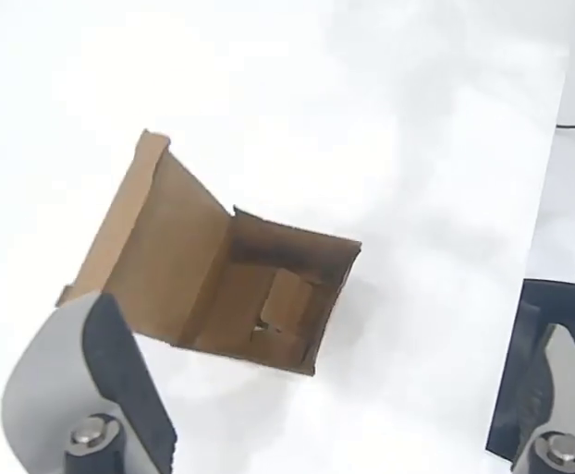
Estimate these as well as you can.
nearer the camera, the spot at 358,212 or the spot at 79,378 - the spot at 79,378
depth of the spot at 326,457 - 302 mm
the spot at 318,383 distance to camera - 316 mm
